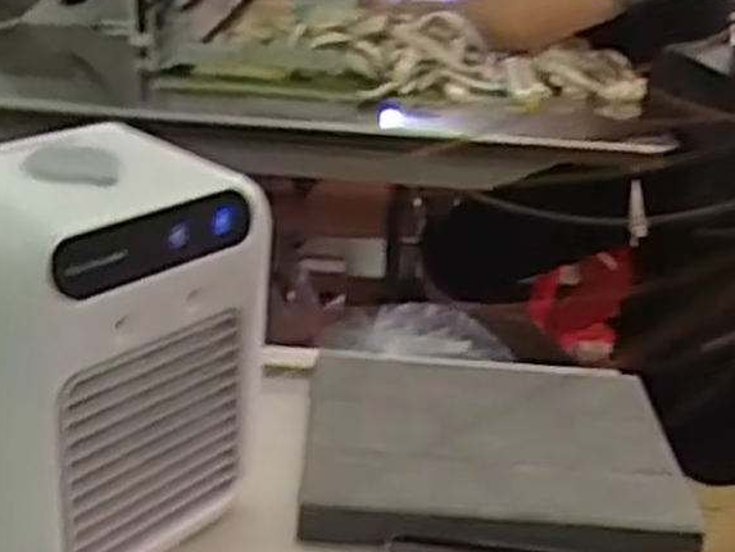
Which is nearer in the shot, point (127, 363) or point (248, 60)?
point (127, 363)

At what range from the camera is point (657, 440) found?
2.136 feet

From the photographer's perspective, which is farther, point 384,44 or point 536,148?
point 384,44

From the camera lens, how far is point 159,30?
4.299ft

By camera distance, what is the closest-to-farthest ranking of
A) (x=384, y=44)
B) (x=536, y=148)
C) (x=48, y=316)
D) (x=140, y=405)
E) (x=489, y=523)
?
(x=48, y=316), (x=140, y=405), (x=489, y=523), (x=536, y=148), (x=384, y=44)

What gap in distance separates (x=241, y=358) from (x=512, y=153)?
0.825 meters

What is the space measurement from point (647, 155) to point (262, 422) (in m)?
0.825

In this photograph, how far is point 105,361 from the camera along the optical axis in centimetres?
45.3

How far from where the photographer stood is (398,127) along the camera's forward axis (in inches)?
51.27

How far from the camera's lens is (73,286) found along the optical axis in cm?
42.2

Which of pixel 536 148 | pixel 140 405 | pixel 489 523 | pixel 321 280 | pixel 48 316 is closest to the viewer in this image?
pixel 48 316

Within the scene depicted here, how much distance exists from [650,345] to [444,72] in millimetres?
526

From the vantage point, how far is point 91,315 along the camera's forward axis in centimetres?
43.3

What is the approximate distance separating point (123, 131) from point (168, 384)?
13.1cm

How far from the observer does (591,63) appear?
154.7 centimetres

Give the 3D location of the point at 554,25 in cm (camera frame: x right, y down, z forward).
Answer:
(31.5, -42.1, 169.6)

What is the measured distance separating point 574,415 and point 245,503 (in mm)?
232

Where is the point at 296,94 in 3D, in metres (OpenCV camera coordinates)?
(-0.093, -0.239, 1.326)

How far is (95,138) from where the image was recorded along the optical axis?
19.66 inches

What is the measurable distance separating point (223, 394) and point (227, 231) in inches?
3.83

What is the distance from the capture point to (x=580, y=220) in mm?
1826

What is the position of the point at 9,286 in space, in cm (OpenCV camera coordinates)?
(-15.6, 0.5, 43.6)

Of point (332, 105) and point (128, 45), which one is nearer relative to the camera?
point (332, 105)
